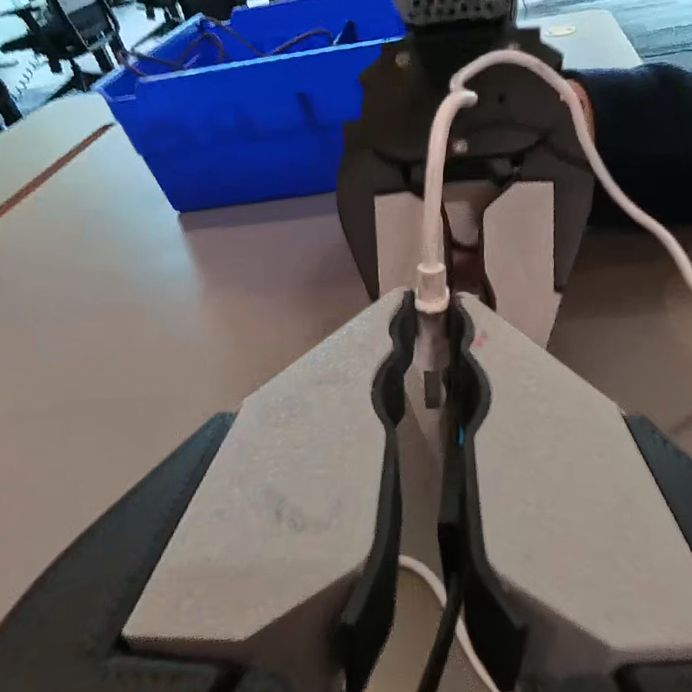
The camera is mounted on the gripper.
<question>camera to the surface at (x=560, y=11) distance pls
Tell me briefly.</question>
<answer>About 3581 mm.</answer>
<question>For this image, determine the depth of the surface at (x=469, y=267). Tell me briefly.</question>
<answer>That's 257 mm.</answer>
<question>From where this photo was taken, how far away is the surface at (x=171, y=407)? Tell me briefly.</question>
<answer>326 mm or so.</answer>
